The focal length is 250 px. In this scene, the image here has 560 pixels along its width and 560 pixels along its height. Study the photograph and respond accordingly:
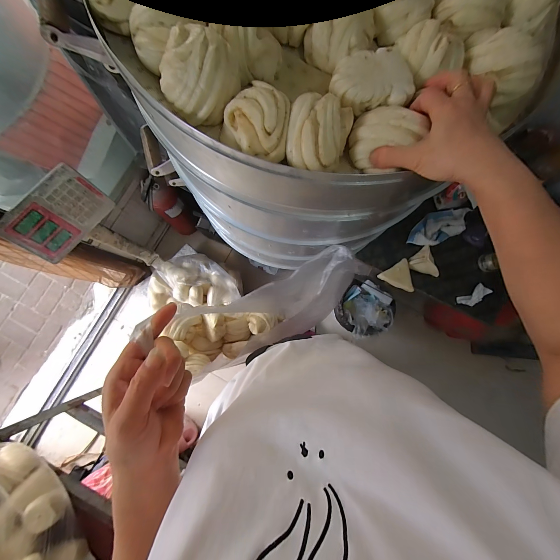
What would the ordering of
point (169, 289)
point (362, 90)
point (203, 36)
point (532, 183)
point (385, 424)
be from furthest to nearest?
point (169, 289)
point (362, 90)
point (203, 36)
point (532, 183)
point (385, 424)

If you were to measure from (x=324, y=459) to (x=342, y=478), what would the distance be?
0.02 meters

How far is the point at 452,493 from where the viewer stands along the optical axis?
151mm

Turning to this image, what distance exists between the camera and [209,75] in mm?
286

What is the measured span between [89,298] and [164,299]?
49.9 cm

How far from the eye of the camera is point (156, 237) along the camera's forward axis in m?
1.29

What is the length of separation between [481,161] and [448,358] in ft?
4.29

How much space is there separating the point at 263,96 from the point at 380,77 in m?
0.15

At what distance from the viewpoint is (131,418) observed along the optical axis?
19.4cm

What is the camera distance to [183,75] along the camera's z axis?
0.29 m

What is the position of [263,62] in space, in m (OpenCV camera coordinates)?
(-0.022, -0.280, 0.328)

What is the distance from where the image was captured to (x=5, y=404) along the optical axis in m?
1.39

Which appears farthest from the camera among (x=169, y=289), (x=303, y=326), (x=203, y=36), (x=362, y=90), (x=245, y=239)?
(x=169, y=289)

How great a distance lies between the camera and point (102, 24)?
0.33 m

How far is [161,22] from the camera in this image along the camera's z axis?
0.984 feet

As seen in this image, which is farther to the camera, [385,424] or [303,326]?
[303,326]

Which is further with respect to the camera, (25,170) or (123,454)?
(25,170)

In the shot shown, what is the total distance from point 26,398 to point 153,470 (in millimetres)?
1524

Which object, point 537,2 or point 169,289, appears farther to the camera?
point 169,289

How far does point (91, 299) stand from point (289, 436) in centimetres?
145.0

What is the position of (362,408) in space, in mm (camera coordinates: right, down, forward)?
(68, 107, 210)

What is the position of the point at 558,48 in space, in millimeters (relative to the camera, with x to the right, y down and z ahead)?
(415, -345, 379)

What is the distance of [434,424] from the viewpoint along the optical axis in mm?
187
